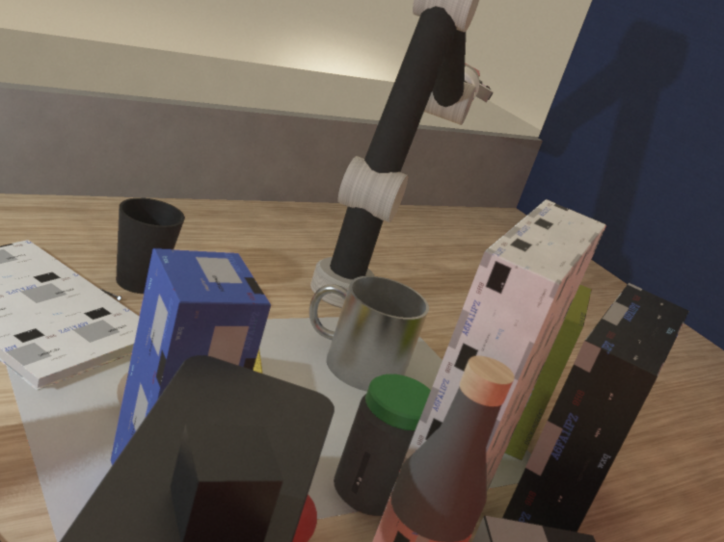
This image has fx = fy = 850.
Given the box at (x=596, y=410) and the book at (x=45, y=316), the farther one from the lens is the book.
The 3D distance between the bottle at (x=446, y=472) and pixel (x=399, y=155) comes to 0.531 m.
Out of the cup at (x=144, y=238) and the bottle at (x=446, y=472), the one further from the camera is the cup.
